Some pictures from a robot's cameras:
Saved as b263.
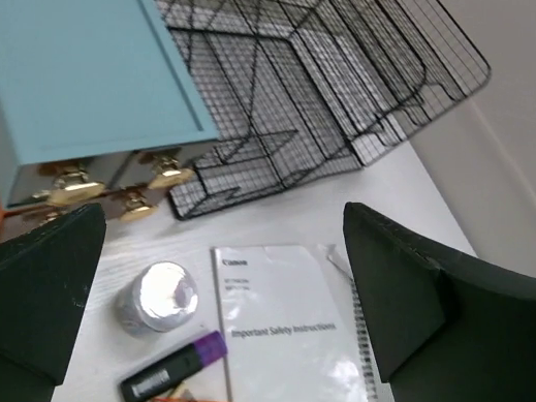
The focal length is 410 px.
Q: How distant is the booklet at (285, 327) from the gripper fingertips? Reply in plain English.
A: Measured at the fingertips, my distance to the booklet at (285, 327) is 365 mm.
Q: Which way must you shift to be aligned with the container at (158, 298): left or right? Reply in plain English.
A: To reach the container at (158, 298), the hand has to go left.
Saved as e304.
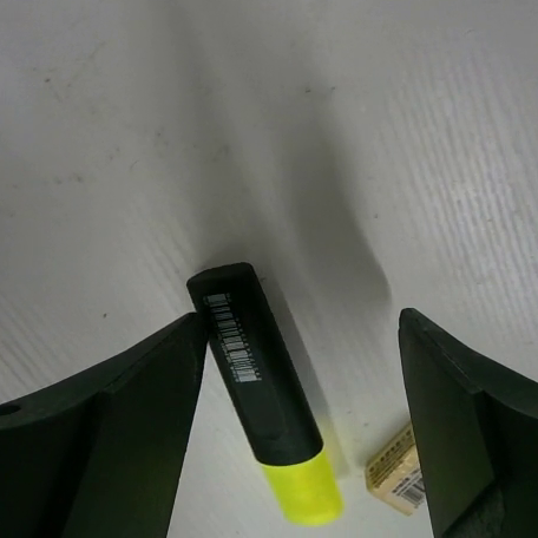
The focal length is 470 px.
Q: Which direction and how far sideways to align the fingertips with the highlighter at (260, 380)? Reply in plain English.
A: Taken left-right from the claw, the highlighter at (260, 380) is located 14 mm to the left.
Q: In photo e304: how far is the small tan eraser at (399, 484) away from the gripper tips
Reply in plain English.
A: Measured at the fingertips, my distance to the small tan eraser at (399, 484) is 78 mm.
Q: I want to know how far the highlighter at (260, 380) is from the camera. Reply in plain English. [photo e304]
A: From the lens, the highlighter at (260, 380) is about 152 mm away.
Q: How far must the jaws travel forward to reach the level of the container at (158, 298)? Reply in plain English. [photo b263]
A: The axial distance from the jaws to the container at (158, 298) is 51 mm.
